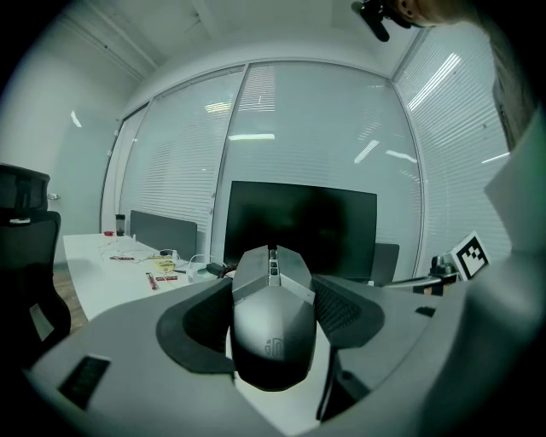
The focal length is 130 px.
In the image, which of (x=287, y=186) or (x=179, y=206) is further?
(x=179, y=206)

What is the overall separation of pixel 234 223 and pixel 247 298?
0.445 meters

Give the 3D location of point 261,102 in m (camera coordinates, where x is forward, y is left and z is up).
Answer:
(0.685, 0.074, 0.758)

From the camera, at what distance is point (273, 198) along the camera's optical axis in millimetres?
489

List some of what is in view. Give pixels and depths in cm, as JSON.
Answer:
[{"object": "computer mouse", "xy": [271, 320], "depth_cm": 6.5}]

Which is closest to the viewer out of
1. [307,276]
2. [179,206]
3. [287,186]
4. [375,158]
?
[307,276]

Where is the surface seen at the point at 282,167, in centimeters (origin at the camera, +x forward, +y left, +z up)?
(65.2, -5.3, 26.1)

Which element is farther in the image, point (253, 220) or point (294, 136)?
point (294, 136)

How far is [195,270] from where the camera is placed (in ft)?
1.490

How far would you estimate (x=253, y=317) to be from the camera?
0.217 ft

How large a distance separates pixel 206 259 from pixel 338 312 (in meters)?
0.773

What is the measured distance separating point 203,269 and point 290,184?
0.554 meters

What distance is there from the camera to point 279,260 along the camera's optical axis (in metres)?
0.099

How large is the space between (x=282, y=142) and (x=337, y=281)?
744 mm

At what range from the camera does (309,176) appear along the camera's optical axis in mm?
633

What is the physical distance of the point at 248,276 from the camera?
0.269 feet

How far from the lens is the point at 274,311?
6.8cm

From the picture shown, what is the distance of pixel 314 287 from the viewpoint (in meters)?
0.080
